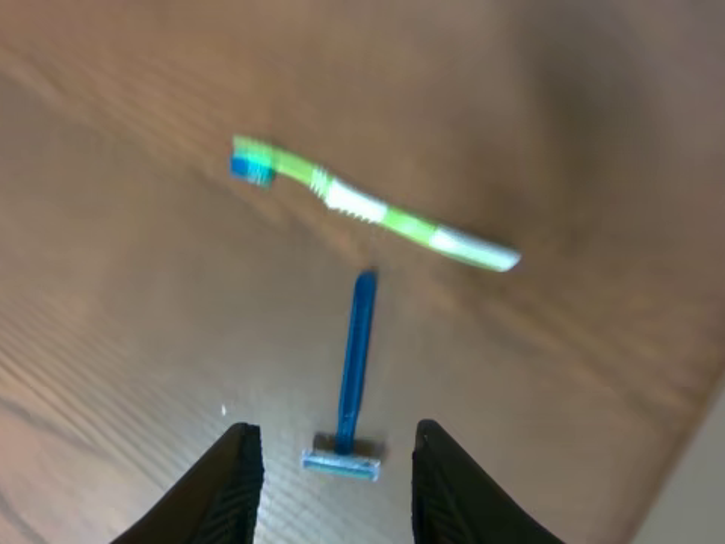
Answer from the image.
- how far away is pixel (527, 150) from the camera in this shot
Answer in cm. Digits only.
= 31
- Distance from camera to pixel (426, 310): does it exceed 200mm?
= Yes
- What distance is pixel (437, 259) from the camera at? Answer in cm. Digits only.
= 30
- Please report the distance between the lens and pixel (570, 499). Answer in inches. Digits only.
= 11
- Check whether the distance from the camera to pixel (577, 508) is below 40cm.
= Yes
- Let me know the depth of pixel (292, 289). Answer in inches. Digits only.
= 12
